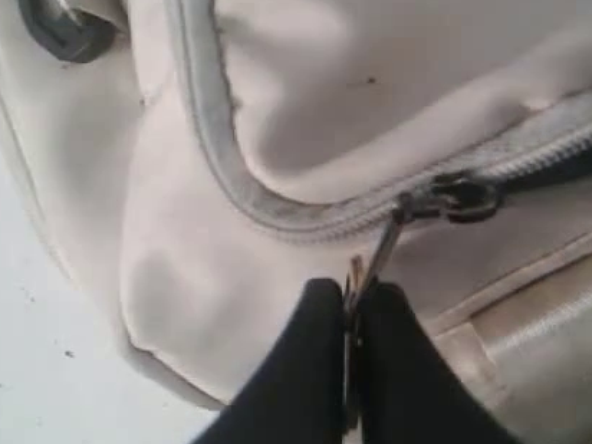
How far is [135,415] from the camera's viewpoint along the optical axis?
35.0 cm

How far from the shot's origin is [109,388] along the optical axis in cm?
35.4

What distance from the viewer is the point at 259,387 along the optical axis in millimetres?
86

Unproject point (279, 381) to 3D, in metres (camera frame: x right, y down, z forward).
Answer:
(-0.002, 0.019, 0.087)

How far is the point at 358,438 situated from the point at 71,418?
10.89 inches

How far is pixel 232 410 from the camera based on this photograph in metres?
0.08

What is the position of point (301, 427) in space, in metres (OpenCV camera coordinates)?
(0.001, 0.021, 0.078)

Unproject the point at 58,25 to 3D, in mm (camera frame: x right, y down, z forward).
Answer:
(-66, -55, 198)

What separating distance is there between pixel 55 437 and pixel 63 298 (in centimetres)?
6.4

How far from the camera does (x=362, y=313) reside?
0.10 metres

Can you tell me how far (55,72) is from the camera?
0.667ft

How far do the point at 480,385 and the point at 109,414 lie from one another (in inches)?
9.98

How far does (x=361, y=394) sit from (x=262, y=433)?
3.0cm

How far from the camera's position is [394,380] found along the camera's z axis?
0.285ft

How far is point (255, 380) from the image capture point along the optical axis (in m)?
0.09

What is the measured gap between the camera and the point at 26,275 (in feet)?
1.21
